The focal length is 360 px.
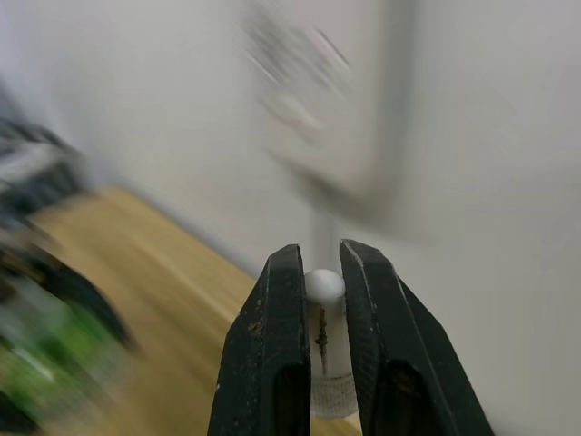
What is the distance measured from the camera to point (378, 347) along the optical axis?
0.204ft

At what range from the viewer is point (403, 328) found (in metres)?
0.06

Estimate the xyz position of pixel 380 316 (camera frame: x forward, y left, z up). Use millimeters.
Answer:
(65, -17, -18)

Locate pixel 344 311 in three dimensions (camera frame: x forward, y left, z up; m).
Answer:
(0.084, -0.013, -0.022)

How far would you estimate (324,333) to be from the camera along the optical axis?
0.09 m

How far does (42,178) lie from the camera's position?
2.770ft

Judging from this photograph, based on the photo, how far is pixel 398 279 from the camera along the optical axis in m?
0.08

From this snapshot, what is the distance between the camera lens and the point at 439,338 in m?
0.07

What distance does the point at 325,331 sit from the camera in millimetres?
86

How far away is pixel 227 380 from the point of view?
0.06m

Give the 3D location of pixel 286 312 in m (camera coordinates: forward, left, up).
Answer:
(0.067, 0.001, -0.018)

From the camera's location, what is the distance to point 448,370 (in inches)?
2.37

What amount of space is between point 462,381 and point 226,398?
0.131 ft
